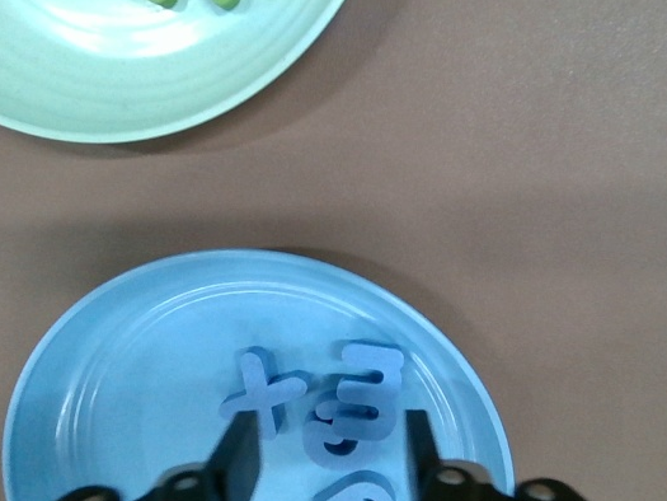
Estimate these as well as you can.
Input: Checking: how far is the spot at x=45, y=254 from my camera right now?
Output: 21.2cm
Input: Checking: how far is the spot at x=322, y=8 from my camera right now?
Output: 16.1cm
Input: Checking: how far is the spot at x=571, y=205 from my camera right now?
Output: 18.3cm
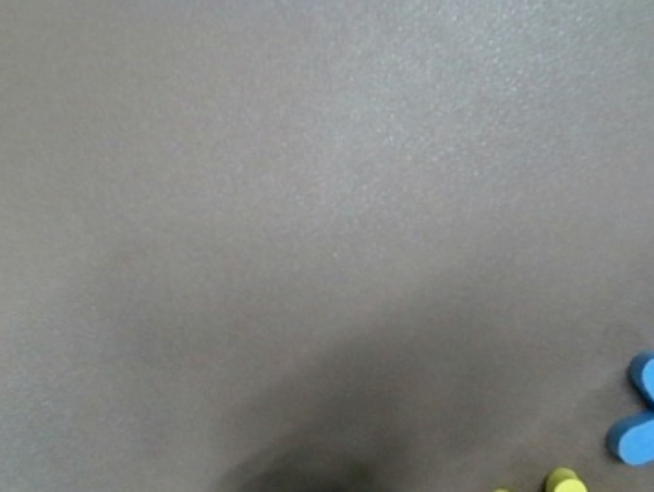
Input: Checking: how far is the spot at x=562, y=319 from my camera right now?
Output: 15.9cm
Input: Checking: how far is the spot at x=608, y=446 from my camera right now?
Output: 15.8cm
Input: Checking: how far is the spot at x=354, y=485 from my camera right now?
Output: 16.4cm
